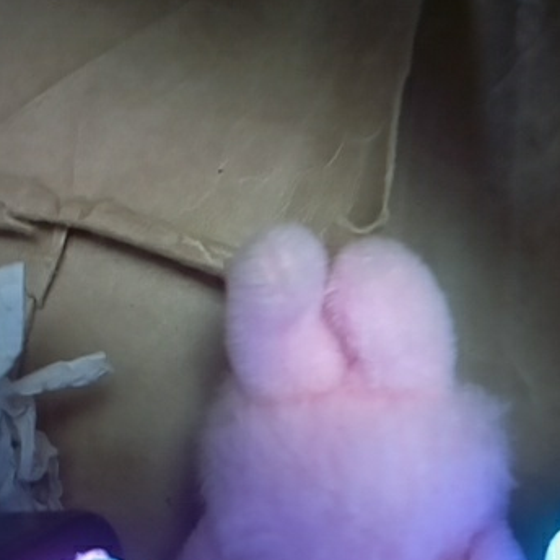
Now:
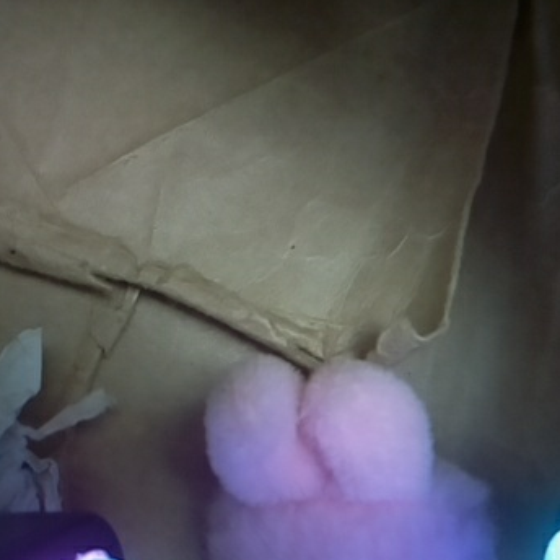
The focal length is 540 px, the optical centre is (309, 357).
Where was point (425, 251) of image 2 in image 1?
[365, 159]
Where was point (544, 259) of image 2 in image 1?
[496, 157]
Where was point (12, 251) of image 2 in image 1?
out of view
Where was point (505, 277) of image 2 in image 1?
[457, 181]
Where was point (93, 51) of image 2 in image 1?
out of view
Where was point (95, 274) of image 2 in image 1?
[13, 215]
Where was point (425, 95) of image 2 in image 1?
[348, 3]
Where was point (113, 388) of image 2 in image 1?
[49, 340]
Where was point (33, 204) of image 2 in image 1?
out of view
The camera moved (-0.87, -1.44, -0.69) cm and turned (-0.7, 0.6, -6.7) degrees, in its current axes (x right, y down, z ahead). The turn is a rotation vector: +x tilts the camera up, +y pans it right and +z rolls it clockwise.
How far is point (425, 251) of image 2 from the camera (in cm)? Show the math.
Match in image 1: (365, 159)
Lens distortion: small
Corrected for the turn = (365, 159) rotated by (0.7, -0.6, 6.7) degrees = (383, 159)
Disparity in y = 159 - 251 = -92 px
Pixels from centre = 159 - 357 = -198 px
Depth = (focal length × move down - pixels from centre × move ahead) / disparity = (540 × (-1.44) - (-198) × (-0.69)) / (-92) = (-777.6 - 136.62) / (-92) = -914.22 / (-92) = 9.9 cm
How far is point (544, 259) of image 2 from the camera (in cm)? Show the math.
Match in image 1: (496, 157)
Lens distortion: small
Corrected for the turn = (496, 157) rotated by (0.7, -0.6, 6.7) degrees = (513, 173)
Disparity in y = 173 - 259 = -86 px
Pixels from centre = 173 - 357 = -184 px
Depth = (focal length × move down - pixels from centre × move ahead) / disparity = (540 × (-1.44) - (-184) × (-0.69)) / (-86) = (-777.6 - 126.96) / (-86) = -904.56 / (-86) = 10.5 cm
